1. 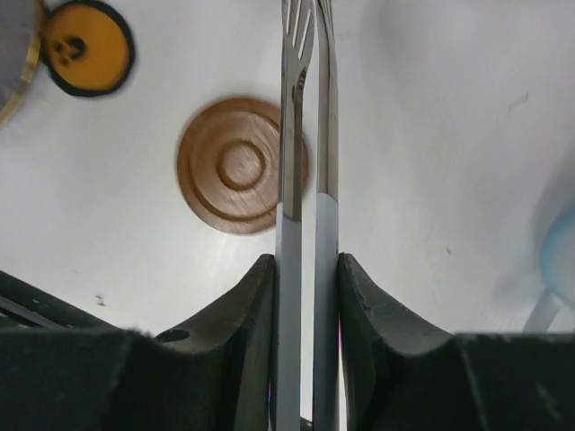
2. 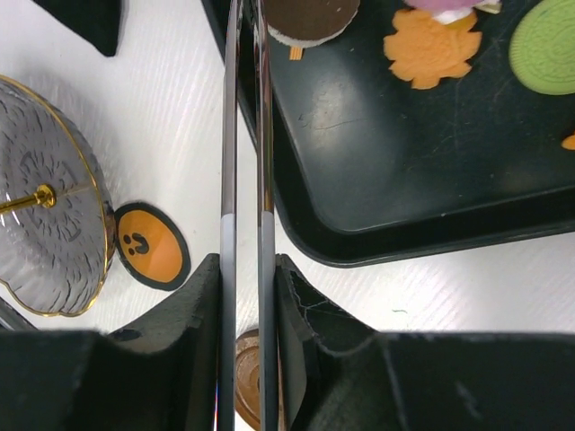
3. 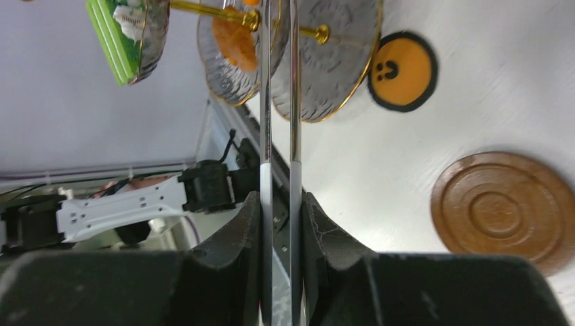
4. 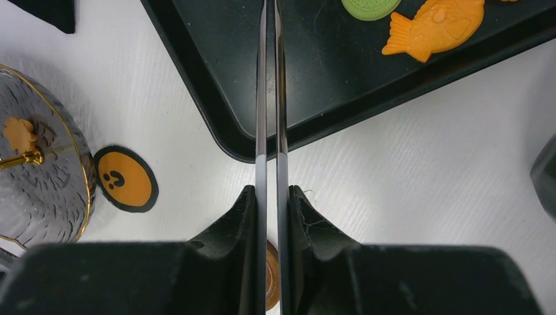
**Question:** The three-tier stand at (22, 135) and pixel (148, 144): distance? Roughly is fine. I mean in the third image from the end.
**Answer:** 0.16 m.

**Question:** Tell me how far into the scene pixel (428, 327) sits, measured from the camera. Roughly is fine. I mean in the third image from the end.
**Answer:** 0.26 m.

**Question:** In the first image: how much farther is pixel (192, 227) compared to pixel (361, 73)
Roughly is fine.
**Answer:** 0.05 m.

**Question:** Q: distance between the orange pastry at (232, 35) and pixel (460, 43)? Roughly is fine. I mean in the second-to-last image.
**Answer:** 0.24 m.

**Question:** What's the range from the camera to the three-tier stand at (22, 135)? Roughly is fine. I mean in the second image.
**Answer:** 0.36 m.

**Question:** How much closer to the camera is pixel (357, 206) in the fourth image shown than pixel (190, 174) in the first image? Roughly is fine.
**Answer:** 0.07 m.

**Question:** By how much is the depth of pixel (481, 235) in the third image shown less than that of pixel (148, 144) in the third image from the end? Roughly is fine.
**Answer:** 0.05 m.

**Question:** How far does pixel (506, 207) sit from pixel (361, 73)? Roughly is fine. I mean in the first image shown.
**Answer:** 0.15 m.

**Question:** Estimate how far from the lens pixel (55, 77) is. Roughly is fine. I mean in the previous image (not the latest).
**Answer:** 0.56 m.

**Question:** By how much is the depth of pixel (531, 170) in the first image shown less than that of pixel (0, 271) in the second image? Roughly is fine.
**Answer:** 0.13 m.

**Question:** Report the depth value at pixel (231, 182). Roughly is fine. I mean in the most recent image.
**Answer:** 0.29 m.

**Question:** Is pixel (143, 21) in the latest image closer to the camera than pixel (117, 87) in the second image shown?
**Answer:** Yes.

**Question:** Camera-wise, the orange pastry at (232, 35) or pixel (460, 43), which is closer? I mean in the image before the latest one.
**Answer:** Pixel (460, 43).

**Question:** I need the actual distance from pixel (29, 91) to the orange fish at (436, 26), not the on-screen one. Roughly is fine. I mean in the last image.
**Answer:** 0.41 m.

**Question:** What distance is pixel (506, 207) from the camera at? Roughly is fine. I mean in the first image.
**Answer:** 0.28 m.

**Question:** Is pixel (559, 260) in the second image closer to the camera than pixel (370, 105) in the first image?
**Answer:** Yes.

